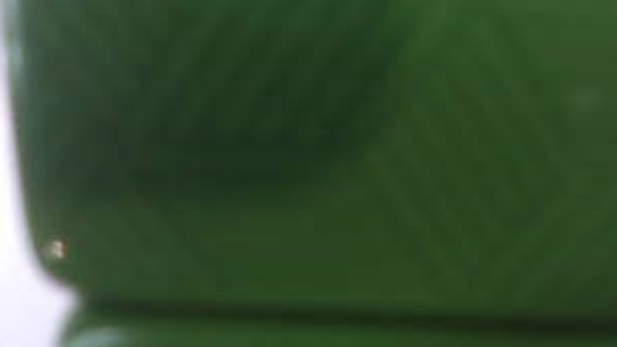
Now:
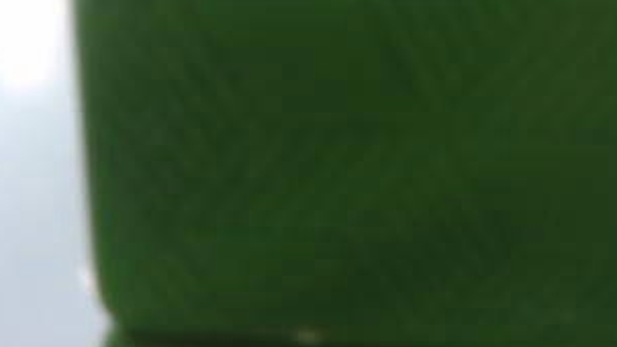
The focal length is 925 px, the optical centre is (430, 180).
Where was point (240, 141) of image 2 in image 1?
moved
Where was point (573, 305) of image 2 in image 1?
moved
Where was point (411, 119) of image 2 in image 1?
moved
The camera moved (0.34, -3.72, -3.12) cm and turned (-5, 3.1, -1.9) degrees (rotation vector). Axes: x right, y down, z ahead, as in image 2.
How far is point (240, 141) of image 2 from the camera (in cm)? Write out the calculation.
In image 1: it moved, so can't triangulate
Depth by eye ≈ 5.5 cm
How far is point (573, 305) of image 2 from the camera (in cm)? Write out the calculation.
In image 1: it moved, so can't triangulate
Depth by eye ≈ 6.1 cm
